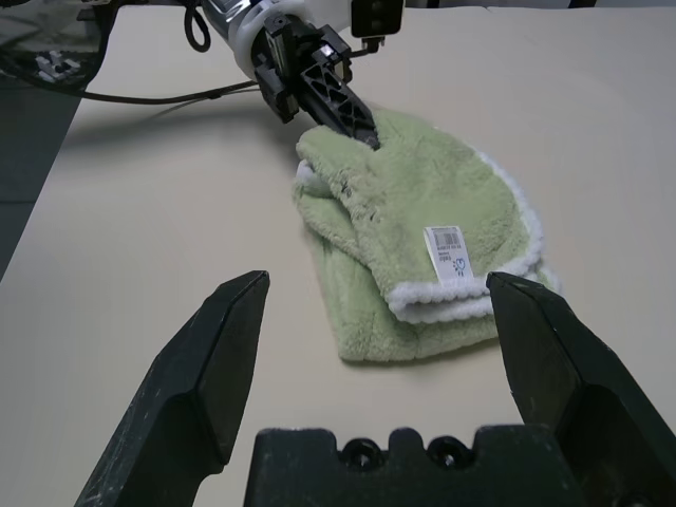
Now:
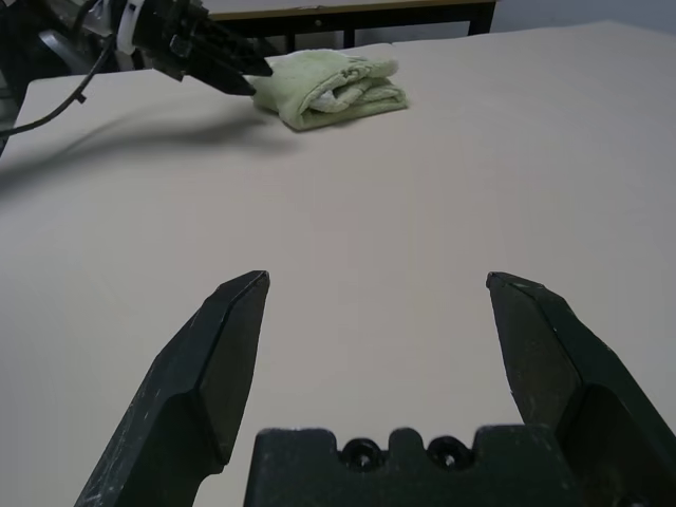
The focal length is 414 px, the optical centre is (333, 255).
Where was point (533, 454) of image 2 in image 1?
on the gripper
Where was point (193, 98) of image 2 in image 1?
hidden
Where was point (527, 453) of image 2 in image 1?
on the gripper
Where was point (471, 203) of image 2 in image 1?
[561, 202]
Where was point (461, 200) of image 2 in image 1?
[550, 197]
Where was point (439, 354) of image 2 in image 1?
hidden
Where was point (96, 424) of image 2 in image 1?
hidden
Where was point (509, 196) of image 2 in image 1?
[604, 202]
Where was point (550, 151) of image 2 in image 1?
[657, 157]
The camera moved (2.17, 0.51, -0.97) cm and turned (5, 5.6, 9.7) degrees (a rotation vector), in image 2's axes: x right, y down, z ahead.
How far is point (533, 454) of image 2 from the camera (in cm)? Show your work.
Match in image 1: it moves with the camera, so can't triangulate
Estimated depth ≈ 6.2 cm
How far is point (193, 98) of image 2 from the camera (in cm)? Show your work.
Match in image 1: hidden, so can't triangulate
Estimated depth ≈ 49.2 cm
